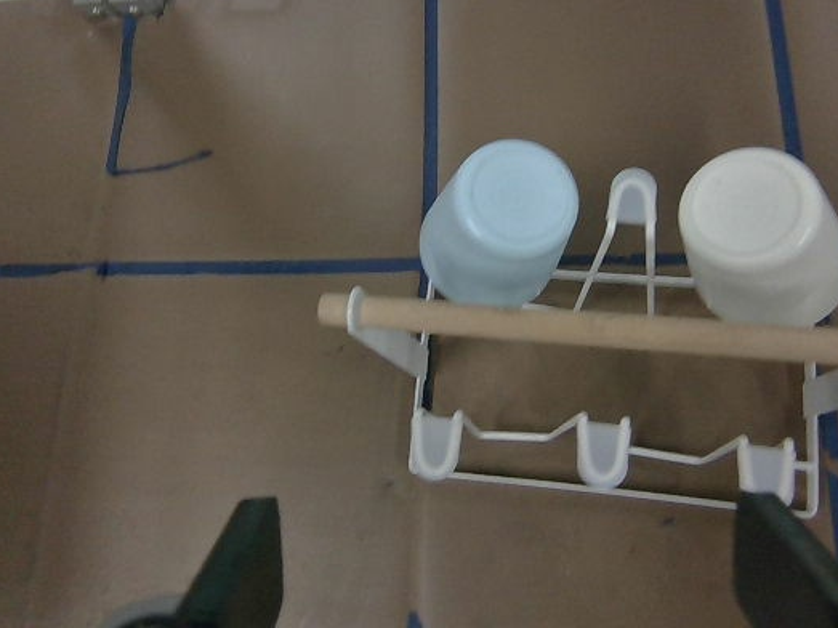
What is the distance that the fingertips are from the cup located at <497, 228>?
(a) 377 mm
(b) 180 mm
b
